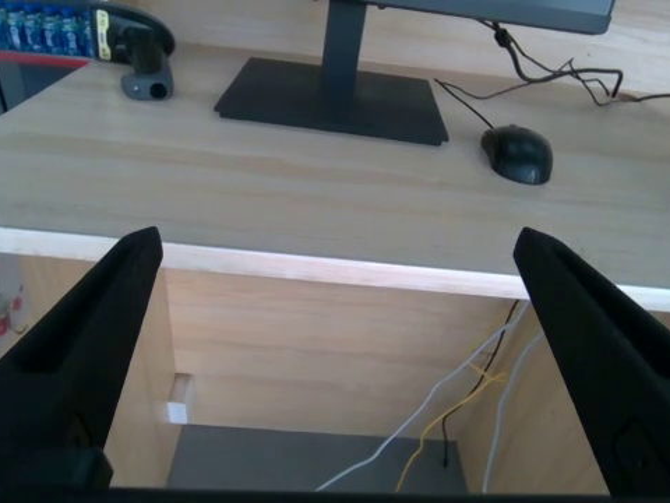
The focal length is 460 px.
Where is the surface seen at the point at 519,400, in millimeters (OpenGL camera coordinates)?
(358, -290, -899)

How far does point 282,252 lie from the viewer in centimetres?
26.2

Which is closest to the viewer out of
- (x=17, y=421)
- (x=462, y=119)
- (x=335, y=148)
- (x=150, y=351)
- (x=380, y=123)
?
(x=17, y=421)

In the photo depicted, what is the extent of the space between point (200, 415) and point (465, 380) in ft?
2.095

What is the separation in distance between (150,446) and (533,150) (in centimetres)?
83.3

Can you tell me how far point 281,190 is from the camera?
321 mm

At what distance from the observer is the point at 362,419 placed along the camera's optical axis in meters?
1.125

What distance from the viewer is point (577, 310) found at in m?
0.104

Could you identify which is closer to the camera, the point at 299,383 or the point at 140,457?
the point at 140,457

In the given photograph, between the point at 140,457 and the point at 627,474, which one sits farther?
the point at 140,457

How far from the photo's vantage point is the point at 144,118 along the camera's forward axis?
0.392 metres

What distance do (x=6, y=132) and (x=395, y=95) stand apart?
14.64 inches

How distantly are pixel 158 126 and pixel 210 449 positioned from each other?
920 millimetres

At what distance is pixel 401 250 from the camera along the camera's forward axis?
0.921 feet

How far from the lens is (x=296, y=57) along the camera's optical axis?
0.598m

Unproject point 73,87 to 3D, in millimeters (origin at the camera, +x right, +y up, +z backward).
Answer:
(-254, 159, -428)

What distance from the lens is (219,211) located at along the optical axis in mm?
288

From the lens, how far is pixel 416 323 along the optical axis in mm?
937

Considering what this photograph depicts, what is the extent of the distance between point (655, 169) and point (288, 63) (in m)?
0.403

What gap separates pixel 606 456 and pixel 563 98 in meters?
0.621

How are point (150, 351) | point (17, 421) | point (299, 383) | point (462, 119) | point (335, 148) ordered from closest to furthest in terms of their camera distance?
point (17, 421) < point (335, 148) < point (462, 119) < point (150, 351) < point (299, 383)

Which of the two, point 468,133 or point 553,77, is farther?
point 553,77

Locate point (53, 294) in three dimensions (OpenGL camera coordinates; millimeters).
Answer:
(-270, -41, -419)
